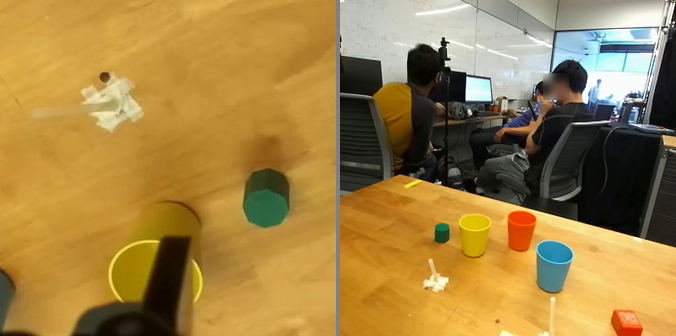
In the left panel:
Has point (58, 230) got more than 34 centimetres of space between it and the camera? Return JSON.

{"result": true}

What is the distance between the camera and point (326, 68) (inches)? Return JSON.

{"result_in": 21.3}

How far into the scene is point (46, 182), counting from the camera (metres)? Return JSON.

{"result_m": 0.632}

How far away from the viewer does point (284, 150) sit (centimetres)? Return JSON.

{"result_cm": 58.1}

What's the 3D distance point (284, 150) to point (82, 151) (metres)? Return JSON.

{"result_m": 0.178}

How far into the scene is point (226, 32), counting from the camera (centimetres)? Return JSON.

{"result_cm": 54.2}

